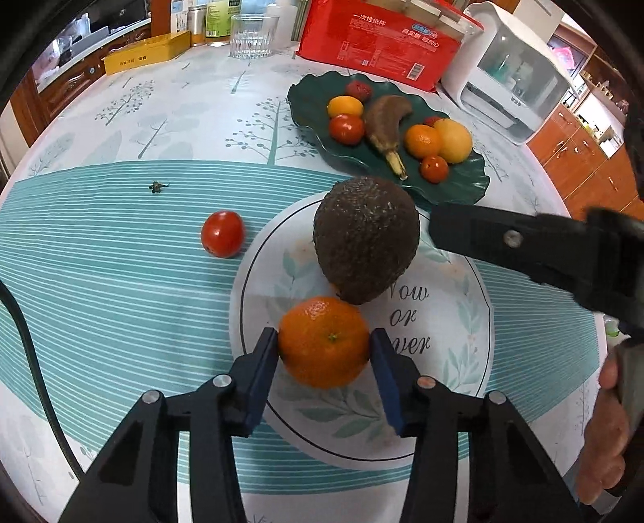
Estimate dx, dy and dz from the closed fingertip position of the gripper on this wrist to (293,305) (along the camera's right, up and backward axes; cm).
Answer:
(-1.6, 1.6, -1.3)

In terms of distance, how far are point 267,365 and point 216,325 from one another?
0.05m

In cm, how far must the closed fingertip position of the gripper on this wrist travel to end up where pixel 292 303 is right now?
2.6

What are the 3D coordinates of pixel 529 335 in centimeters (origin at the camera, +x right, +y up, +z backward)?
(21.2, -6.4, -17.9)

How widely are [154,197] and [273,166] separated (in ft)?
0.33

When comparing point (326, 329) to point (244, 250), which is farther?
point (244, 250)

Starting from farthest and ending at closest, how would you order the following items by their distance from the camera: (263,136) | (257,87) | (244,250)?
(257,87)
(263,136)
(244,250)

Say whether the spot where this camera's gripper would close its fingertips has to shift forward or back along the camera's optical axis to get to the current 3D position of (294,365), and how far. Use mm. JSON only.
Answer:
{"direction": "back", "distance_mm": 24}

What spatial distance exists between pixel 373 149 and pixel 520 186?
312 mm

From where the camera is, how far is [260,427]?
0.365 feet

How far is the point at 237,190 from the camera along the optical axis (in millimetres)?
169

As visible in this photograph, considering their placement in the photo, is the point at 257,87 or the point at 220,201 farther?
the point at 257,87

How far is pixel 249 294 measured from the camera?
0.460ft

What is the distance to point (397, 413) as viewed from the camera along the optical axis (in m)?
0.07

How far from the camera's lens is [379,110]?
192 millimetres

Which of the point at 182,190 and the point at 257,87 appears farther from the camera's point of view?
the point at 257,87

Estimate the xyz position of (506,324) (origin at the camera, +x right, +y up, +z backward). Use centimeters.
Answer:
(17.0, -4.7, -17.6)

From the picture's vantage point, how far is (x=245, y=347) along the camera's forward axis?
0.418 ft

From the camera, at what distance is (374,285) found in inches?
4.81

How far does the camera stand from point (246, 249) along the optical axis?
151 mm

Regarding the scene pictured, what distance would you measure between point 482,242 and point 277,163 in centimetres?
16.8

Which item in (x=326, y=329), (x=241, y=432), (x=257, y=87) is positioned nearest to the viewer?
(x=241, y=432)

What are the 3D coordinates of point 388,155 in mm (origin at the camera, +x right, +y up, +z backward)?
(59, 103, -195)

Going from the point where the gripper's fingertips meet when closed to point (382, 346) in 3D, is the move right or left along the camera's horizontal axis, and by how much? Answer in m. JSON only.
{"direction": "right", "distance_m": 0.027}

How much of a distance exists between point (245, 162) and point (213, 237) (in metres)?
0.09

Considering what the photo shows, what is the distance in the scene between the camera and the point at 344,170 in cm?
20.0

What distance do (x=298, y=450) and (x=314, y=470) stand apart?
0.02 metres
